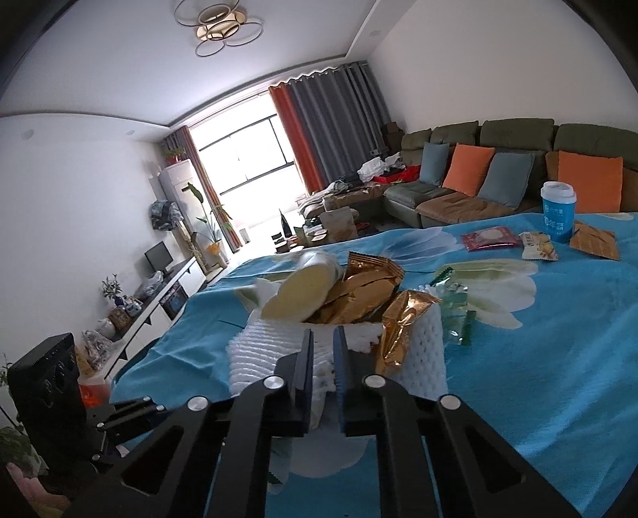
From the camera's viewpoint, is the spot at (362, 118) closer in than the spot at (141, 216)?
No.
Give the depth of the spot at (432, 159) relative to the camera. Round it. Don't use digits.
One hundred eighty-eight centimetres.
Find how much deeper the spot at (334, 149) is than the spot at (124, 348) in this image. Round it. Don't use digits.
Two hundred seven centimetres.
Find the distance between the spot at (130, 144) and the camera. Round it. Don't use digits.
Two hundred twenty-five centimetres.
Length of the straight line joining the spot at (141, 216) and the spot at (432, 159)? Round it. Don't use digits.
Three hundred twenty-nine centimetres.
